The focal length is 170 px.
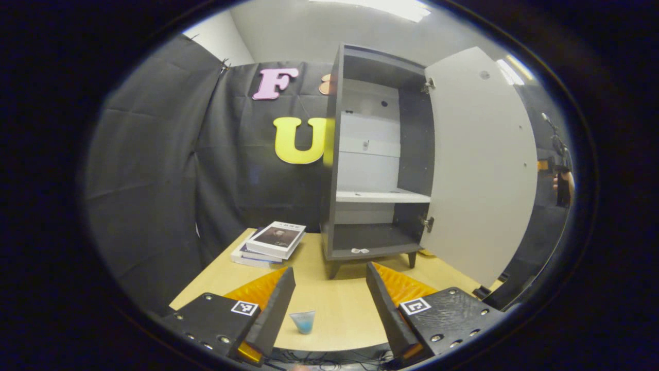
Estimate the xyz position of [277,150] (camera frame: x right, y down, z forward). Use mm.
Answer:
(-284, -249, 890)

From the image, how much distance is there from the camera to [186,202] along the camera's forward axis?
2.229 ft

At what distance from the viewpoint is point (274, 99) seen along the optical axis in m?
0.845

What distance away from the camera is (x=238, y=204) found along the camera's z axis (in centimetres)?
87.6

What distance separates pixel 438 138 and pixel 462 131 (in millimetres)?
120

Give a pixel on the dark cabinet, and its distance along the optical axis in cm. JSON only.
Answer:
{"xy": [381, 154], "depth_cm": 75.2}

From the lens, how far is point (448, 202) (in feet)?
1.414

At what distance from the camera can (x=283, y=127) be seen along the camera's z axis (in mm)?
880

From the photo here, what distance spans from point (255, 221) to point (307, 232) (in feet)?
1.088

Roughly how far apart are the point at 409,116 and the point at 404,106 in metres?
0.089

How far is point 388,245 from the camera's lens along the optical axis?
1.812ft

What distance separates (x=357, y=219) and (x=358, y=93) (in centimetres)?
72.4

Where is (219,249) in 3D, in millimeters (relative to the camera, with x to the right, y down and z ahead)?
(-700, 446, 837)

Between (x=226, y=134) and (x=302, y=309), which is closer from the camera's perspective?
(x=302, y=309)

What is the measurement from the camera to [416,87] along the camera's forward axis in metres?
0.564

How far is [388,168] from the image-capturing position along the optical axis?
2.502 feet

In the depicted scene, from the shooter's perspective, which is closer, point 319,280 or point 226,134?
point 319,280

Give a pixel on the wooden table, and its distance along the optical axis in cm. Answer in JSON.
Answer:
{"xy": [340, 304], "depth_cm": 39.2}

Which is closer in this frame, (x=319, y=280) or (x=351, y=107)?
(x=319, y=280)
